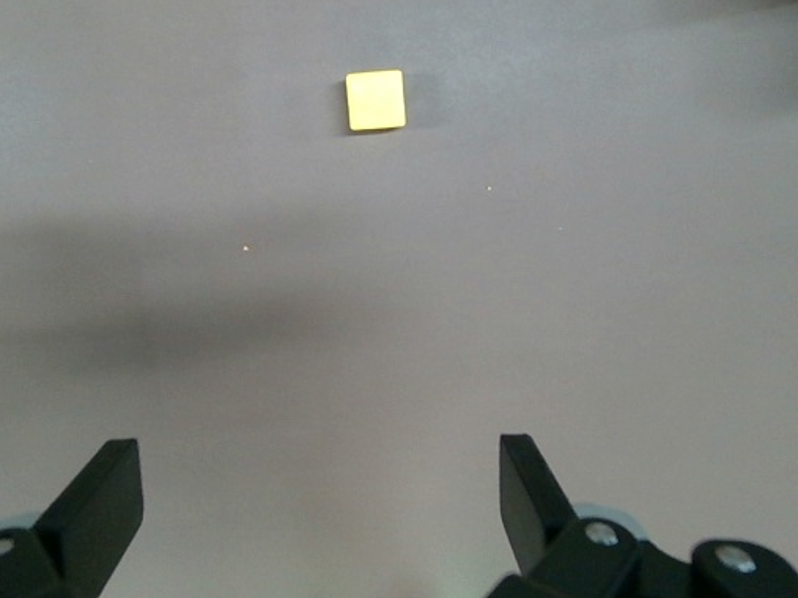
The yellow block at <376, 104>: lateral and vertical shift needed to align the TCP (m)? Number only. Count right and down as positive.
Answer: (+0.03, -0.12)
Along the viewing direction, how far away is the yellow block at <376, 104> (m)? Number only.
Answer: 0.54
